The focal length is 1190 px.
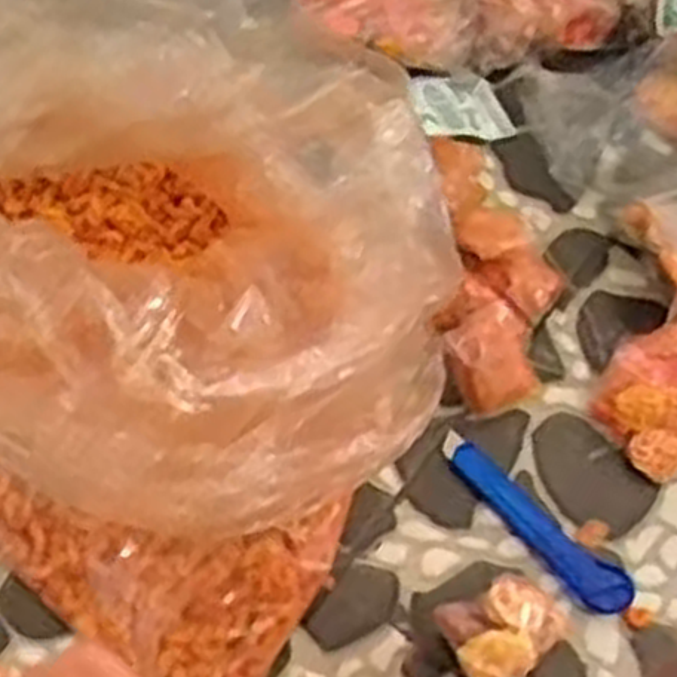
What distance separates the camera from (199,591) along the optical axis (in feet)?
2.288

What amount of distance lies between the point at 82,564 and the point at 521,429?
311 millimetres

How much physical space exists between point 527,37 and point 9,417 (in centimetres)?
57.9

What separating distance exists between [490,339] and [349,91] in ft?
0.637

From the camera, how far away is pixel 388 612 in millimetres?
746

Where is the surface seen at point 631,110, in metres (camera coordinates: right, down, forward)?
(0.236, -0.184, 0.959)

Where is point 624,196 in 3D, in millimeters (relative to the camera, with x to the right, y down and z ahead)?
(219, -109, 917)

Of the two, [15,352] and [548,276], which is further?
[548,276]

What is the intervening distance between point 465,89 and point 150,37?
357 mm

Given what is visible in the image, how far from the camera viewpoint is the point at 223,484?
616 millimetres

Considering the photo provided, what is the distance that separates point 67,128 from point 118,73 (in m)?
0.053

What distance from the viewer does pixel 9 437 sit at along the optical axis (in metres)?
0.594

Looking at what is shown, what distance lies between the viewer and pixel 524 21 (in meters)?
0.971

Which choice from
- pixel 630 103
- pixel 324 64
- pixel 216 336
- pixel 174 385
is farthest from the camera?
pixel 630 103

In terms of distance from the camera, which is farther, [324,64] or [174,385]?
[324,64]

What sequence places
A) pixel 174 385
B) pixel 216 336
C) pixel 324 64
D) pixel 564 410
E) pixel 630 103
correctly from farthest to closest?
pixel 630 103 → pixel 564 410 → pixel 324 64 → pixel 216 336 → pixel 174 385

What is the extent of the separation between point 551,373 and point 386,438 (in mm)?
207

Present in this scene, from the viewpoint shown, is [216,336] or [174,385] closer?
[174,385]

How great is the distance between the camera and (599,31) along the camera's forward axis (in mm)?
997

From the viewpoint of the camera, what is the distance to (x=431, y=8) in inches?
38.10

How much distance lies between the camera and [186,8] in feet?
2.308

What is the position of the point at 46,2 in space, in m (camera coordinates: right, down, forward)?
(-0.180, -0.207, 0.717)

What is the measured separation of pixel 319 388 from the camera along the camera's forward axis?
2.097 ft
